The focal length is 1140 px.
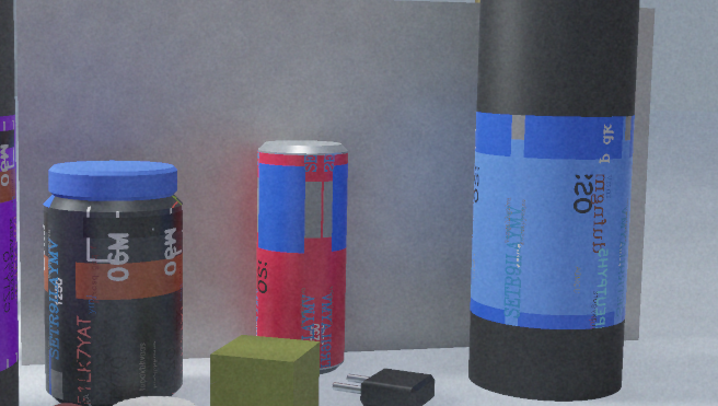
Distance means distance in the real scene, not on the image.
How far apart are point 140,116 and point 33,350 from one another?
0.153 meters

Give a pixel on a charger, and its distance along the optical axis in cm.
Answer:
[391,390], 59.9 cm

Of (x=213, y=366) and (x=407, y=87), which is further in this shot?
(x=407, y=87)

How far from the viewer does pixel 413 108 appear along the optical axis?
0.714 meters

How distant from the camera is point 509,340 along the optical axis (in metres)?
0.632

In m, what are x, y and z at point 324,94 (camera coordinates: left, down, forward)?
(0.021, -0.066, 0.698)

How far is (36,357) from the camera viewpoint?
0.674m

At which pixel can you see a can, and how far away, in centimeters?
(302,244), 65.2 centimeters

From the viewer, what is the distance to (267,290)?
662 mm

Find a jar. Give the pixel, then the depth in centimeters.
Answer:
(113, 282), 57.4 centimeters

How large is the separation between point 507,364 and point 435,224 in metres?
0.124

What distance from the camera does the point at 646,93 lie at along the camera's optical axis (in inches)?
29.60

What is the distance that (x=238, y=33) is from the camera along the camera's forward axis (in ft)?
2.233

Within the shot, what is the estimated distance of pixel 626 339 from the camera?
77.0 centimetres

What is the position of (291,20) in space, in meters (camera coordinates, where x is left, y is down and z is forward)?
(0.041, -0.110, 0.688)

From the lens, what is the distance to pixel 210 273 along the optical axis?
69.4cm

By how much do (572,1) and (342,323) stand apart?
0.227 metres

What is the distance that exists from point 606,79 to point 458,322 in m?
0.203

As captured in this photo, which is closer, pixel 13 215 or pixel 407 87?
pixel 13 215

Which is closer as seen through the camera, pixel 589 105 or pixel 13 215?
pixel 13 215
